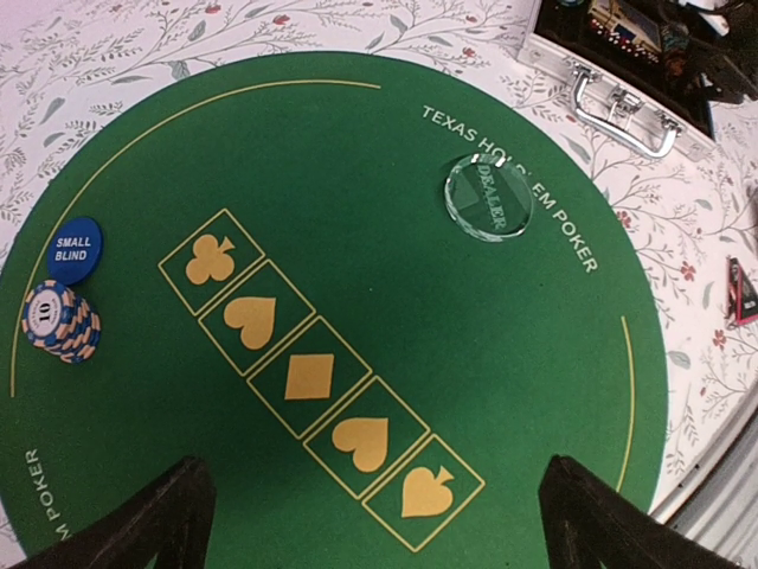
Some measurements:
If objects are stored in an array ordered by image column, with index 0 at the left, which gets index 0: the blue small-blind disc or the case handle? the blue small-blind disc
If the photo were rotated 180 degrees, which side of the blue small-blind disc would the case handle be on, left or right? left
